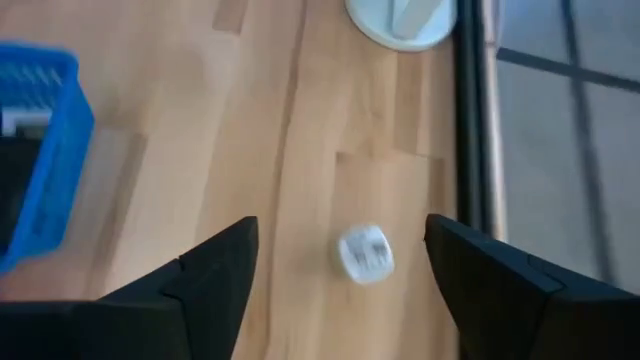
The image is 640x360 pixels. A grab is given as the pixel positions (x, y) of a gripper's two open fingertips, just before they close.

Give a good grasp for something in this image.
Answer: [[348, 215], [360, 297]]

